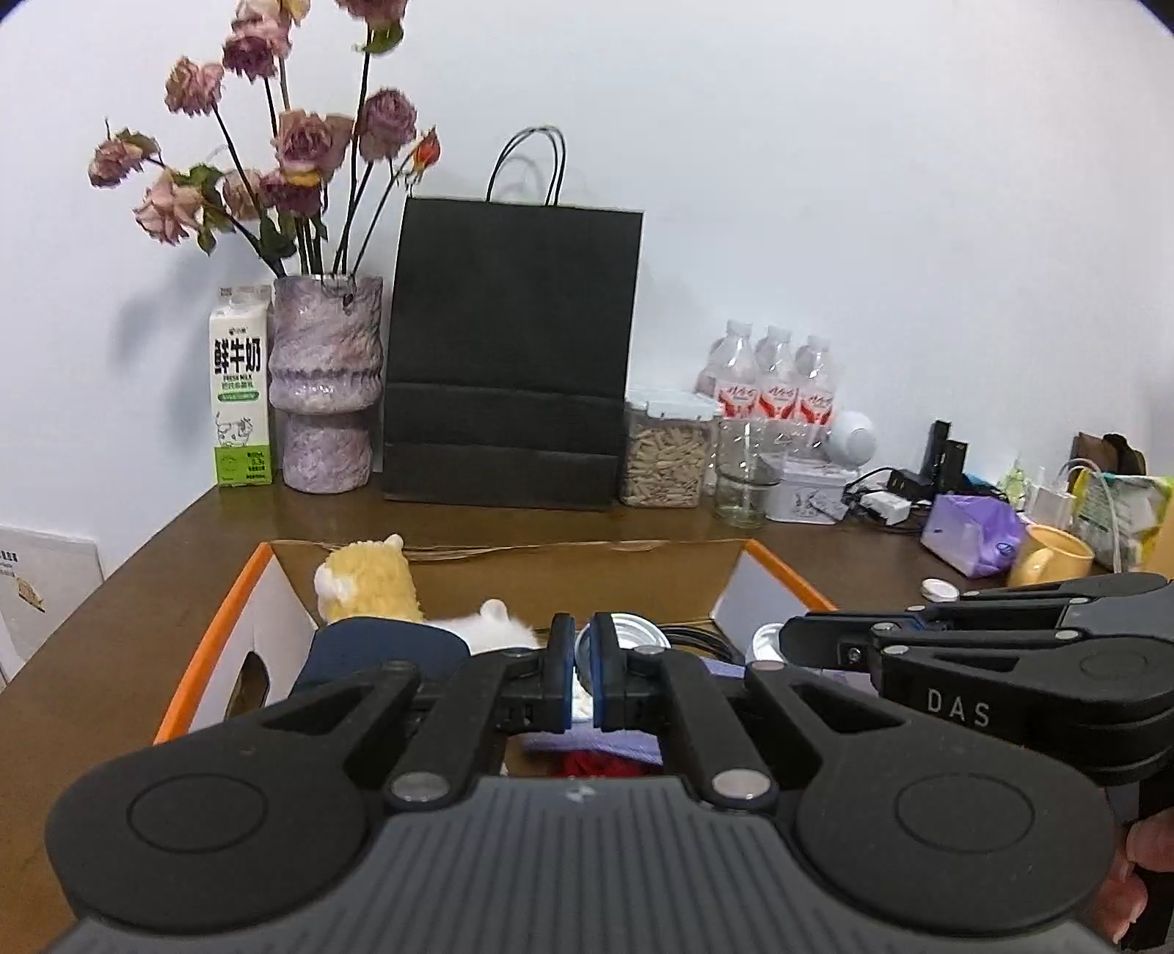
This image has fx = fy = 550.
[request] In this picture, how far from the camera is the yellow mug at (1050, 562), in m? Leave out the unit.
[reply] 0.413
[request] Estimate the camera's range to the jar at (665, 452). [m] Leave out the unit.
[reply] 0.614
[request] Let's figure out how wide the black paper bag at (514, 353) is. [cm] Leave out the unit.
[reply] 25.3
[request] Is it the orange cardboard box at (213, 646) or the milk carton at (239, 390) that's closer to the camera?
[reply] orange cardboard box
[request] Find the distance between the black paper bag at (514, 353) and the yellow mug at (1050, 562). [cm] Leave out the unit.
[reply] 61.6
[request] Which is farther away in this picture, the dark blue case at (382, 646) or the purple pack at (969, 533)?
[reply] purple pack
